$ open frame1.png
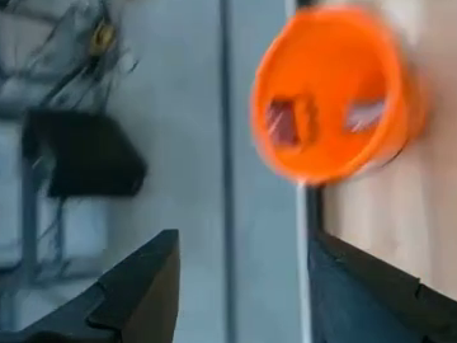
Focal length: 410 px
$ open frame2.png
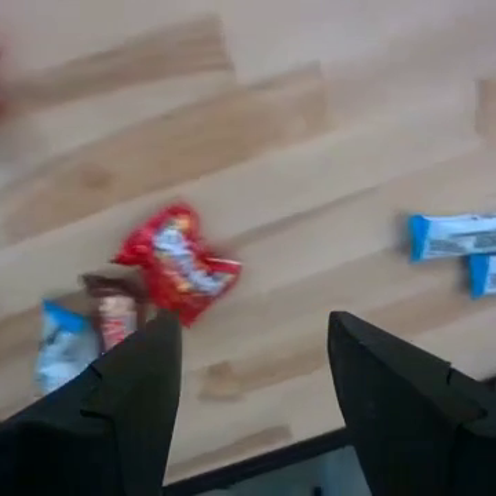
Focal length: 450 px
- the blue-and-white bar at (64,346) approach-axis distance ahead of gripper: 15.6 cm
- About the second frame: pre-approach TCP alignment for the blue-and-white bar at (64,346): left by 11.0 cm, then down by 10.2 cm
